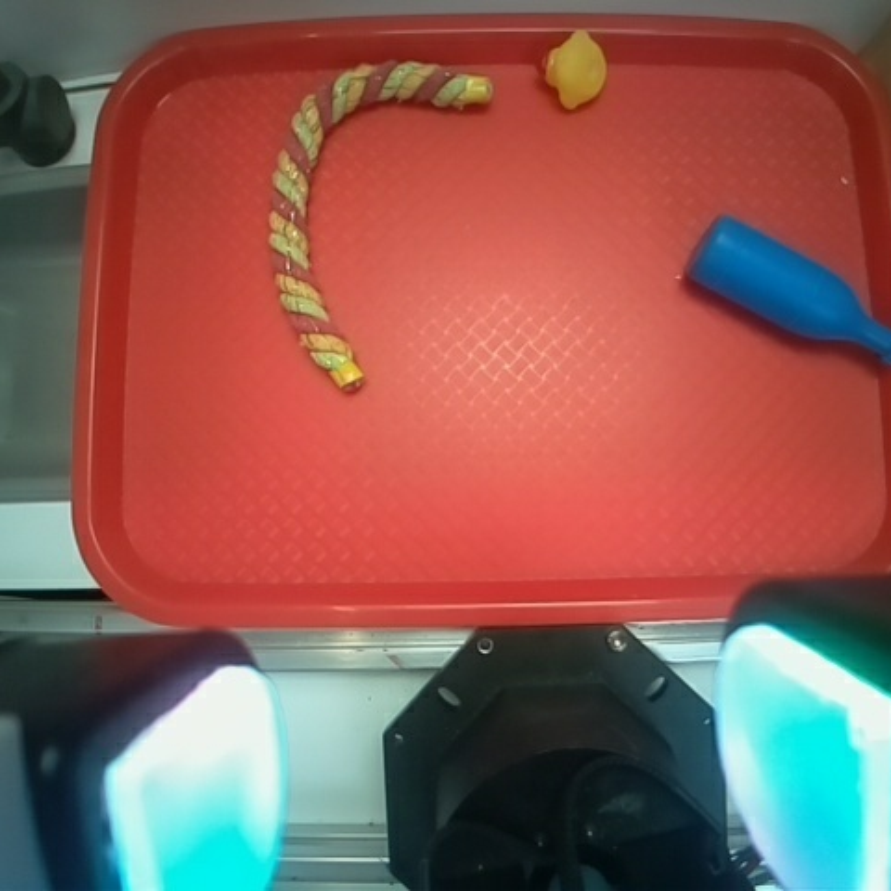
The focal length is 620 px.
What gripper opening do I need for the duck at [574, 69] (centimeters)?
approximately 3.1 centimeters
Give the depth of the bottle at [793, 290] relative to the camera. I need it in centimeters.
approximately 27.9 centimeters
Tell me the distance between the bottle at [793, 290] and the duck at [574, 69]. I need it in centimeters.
approximately 15.1 centimeters
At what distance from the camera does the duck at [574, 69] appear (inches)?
approximately 11.5 inches
